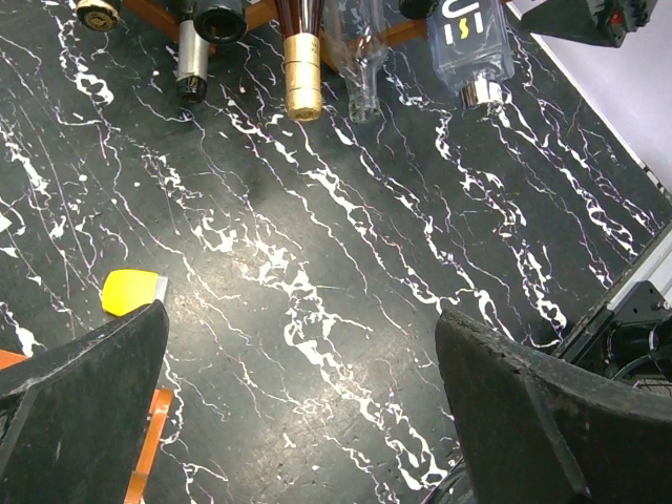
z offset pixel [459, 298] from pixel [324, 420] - 8 centimeters.
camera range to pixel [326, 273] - 47 centimeters.
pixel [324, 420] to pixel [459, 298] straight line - 20 centimeters.
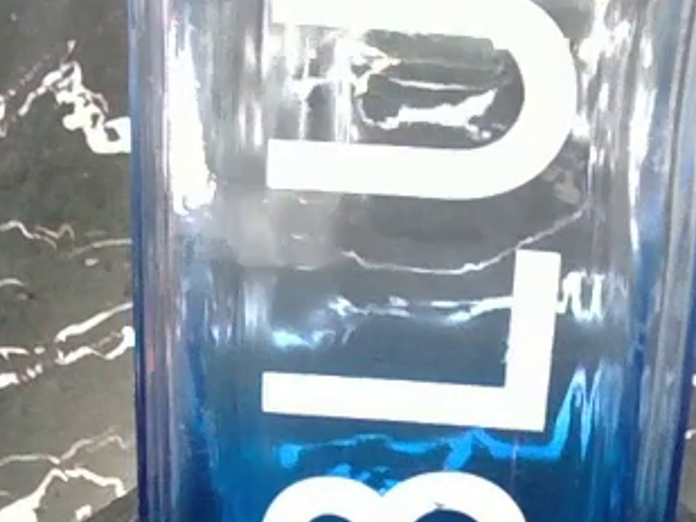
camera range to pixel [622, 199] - 9 centimeters.
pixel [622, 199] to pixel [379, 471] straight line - 4 centimeters.
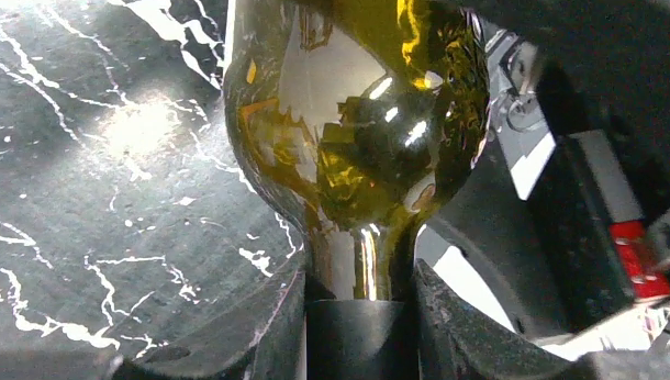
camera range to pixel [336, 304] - 11 centimeters.
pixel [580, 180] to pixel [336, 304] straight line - 7 centimeters.
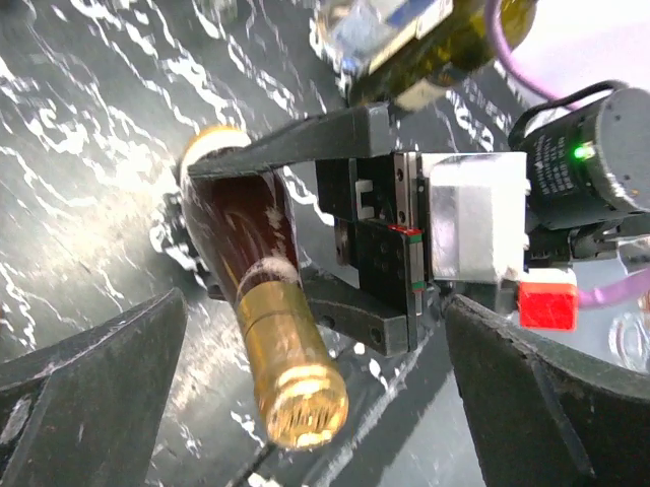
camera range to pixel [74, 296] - 36 centimeters.
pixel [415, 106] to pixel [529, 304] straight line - 35 centimeters.
